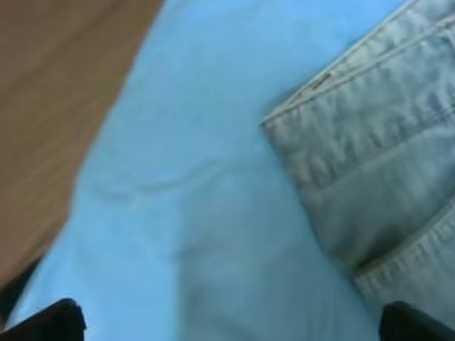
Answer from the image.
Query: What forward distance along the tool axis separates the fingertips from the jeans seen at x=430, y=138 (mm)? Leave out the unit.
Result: 116
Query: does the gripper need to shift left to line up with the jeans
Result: Nope
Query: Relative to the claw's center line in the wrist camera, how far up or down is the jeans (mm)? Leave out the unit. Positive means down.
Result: -15
